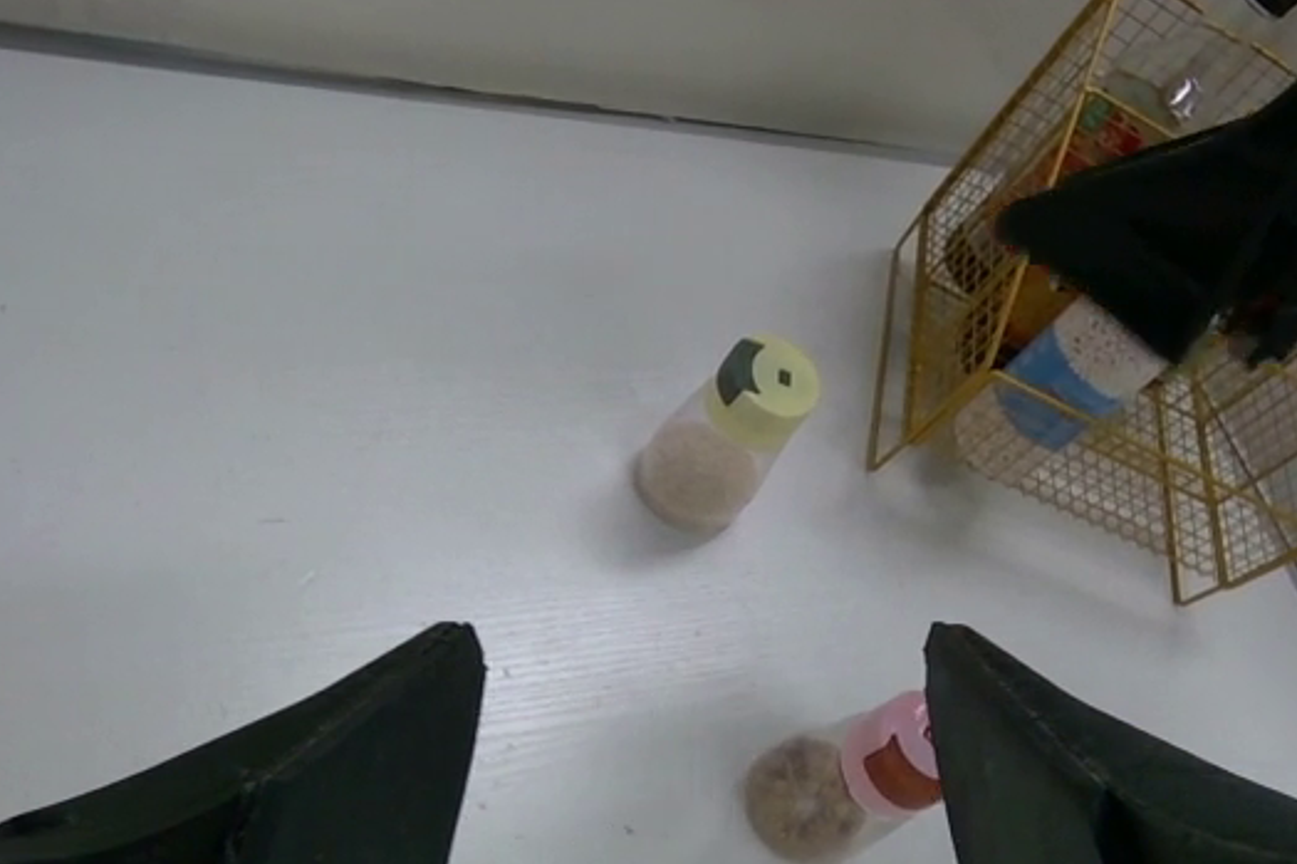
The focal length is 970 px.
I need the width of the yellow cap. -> About 1.8 in.
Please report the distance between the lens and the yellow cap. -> About 17.3 in.
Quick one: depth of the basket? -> About 30.0 in.
